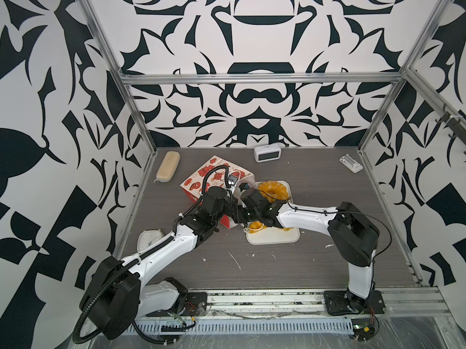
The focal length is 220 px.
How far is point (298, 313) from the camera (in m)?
0.732
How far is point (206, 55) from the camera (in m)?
0.894
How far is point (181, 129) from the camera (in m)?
1.186
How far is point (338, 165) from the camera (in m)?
1.166
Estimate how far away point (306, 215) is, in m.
0.584
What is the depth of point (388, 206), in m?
1.057
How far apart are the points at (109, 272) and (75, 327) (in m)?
0.087
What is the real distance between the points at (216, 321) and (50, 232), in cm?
56.2
